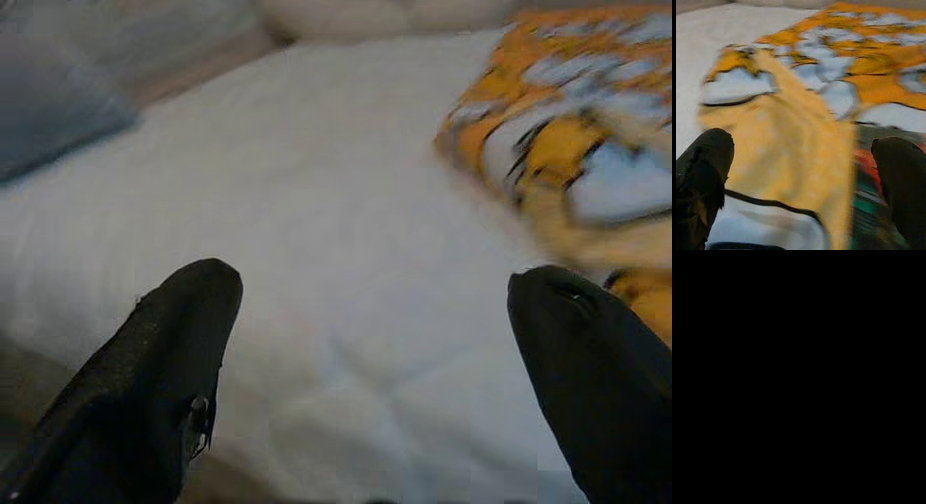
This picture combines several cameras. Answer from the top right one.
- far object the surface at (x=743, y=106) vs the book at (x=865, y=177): surface at (x=743, y=106)
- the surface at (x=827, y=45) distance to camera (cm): 62.5
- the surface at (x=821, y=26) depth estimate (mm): 821
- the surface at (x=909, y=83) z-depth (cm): 42.2
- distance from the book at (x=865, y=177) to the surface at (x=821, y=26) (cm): 73.6
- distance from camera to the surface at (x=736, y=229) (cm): 16.0
